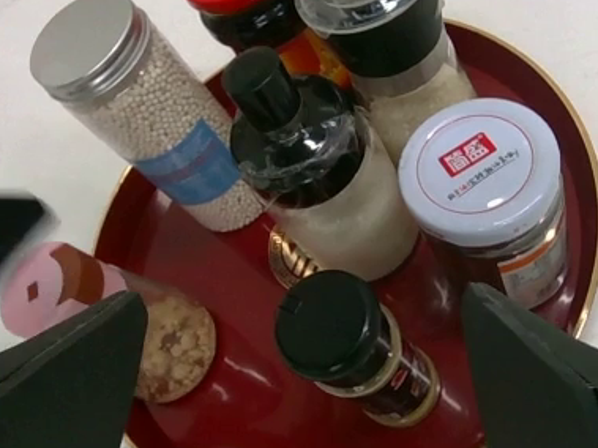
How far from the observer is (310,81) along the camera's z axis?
0.858 feet

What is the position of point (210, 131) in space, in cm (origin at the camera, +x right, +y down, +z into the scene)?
(-4.6, -4.9, 33.0)

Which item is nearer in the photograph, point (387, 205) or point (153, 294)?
point (387, 205)

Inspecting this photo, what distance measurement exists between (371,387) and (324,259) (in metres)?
0.096

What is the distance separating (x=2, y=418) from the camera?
0.288 ft

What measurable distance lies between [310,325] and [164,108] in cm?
14.1

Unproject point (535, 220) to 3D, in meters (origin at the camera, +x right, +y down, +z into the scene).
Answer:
(0.087, -0.001, 0.225)

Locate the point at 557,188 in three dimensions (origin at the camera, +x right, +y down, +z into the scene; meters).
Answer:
(0.096, -0.013, 0.225)

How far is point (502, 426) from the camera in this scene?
0.118m

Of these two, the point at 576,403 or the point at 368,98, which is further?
the point at 368,98

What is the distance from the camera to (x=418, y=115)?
0.303 meters

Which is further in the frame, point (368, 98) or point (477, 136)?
point (368, 98)

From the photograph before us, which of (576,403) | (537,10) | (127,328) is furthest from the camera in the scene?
(537,10)

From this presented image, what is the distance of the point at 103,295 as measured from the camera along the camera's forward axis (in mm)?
288

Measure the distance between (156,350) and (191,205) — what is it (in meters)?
0.086

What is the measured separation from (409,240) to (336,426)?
10.1 cm

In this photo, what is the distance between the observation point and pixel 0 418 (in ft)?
0.286

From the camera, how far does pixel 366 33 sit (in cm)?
24.7

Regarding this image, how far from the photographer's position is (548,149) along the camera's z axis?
0.225 meters

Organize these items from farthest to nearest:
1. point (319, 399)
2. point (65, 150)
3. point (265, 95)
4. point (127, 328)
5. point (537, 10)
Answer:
1. point (65, 150)
2. point (537, 10)
3. point (319, 399)
4. point (265, 95)
5. point (127, 328)

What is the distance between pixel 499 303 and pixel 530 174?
0.113m

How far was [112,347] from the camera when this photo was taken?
13.1cm

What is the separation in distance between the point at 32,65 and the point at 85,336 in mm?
215
